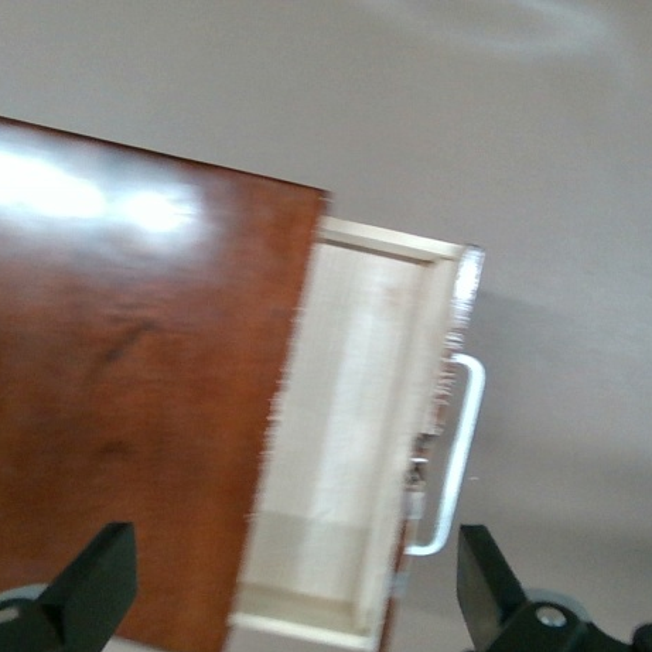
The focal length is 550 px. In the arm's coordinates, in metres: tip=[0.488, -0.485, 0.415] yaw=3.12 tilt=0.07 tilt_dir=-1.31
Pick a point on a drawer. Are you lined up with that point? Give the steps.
Drawer: at (355, 423)
Going straight down, the gripper lands at: (326, 410)
Offset right in the picture ≈ 0.024 m
Offset up in the picture ≈ -0.011 m
Picture right, in the arm's axes = (cos(yaw), sin(yaw)) = (cos(3.12), sin(3.12)) = (-1.000, 0.022)
Picture up, in the arm's axes = (-sin(yaw), cos(yaw)) = (-0.022, -1.000)
Move = offset right × picture right + offset up × picture up = 0.024 × (-1.000, 0.022) + (-0.011) × (-0.022, -1.000) = (-0.024, 0.012) m
Goal = tip + move = (0.488, -0.485) + (-0.024, 0.012) = (0.464, -0.473) m
Length of the move = √((-0.024)² + 0.012²) = 0.027 m
Lined up (within 0.02 m)? 0.027 ≥ 0.02, so no
